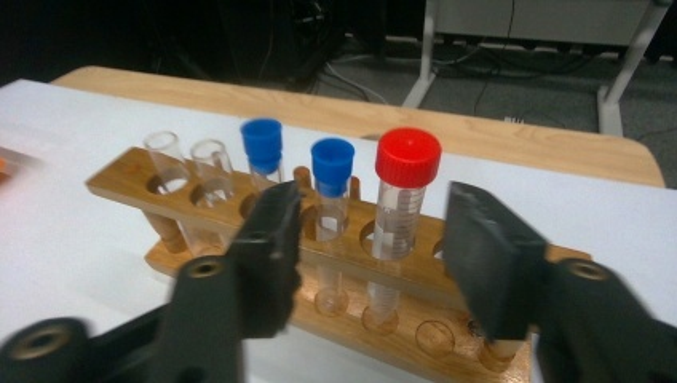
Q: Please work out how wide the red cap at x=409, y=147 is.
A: It measures about 20 mm.
